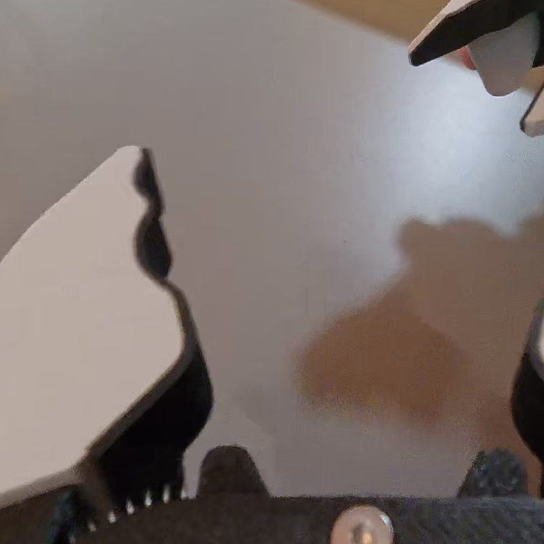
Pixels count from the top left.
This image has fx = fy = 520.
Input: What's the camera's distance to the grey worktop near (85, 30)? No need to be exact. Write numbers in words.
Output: Thirty-two centimetres.
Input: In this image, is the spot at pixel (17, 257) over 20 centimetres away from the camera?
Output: No.
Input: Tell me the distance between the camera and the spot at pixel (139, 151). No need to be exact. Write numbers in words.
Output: Twelve centimetres.
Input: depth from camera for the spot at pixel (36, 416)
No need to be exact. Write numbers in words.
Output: Eight centimetres.
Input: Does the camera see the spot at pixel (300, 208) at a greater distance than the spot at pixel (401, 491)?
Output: Yes.
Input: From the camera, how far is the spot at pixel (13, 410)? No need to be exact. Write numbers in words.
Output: Eight centimetres.
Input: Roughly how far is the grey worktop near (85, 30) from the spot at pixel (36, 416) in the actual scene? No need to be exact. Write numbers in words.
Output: Thirty centimetres.
